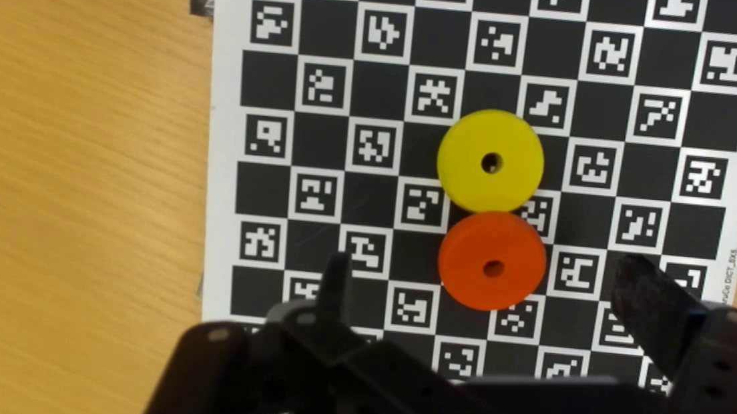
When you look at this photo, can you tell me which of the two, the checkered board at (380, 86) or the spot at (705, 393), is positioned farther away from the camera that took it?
The checkered board at (380, 86)
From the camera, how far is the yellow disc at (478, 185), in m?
0.167 meters
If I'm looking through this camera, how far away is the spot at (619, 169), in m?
0.172 meters
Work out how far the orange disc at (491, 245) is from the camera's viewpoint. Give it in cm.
16.4 centimeters
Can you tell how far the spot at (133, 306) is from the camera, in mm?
223 millimeters
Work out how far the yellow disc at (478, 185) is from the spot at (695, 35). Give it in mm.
91 millimeters
